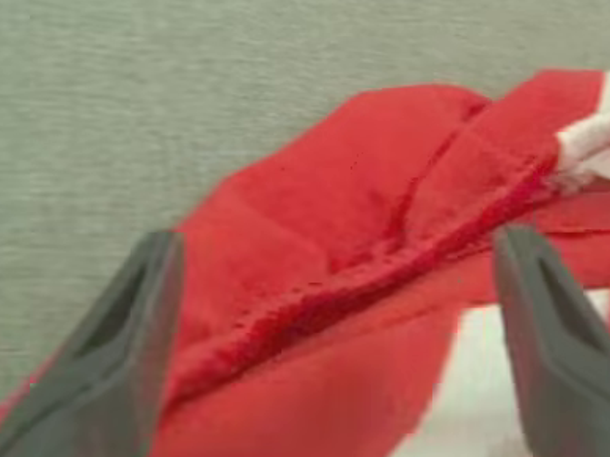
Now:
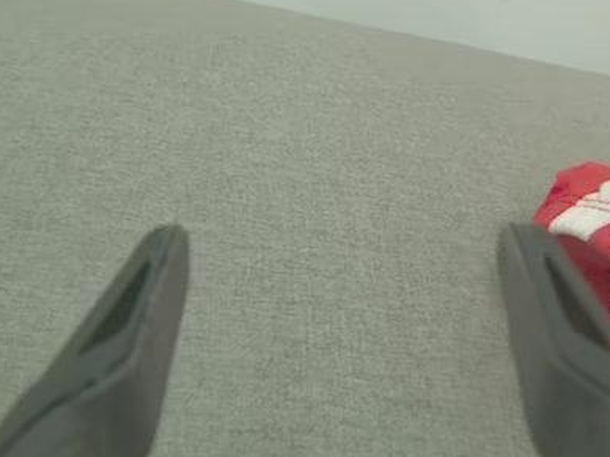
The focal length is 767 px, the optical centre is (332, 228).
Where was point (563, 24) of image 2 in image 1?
out of view
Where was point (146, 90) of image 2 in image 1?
out of view
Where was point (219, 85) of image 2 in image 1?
out of view
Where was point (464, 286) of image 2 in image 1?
out of view
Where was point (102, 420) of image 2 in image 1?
on the gripper
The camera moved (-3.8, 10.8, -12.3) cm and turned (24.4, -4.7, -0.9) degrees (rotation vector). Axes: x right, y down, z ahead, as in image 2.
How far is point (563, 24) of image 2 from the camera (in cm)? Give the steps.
Match in image 1: out of view, so can't triangulate
Depth by eye ≈ 66.2 cm
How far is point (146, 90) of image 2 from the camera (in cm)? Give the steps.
Match in image 1: out of view, so can't triangulate
Depth by eye ≈ 31.8 cm
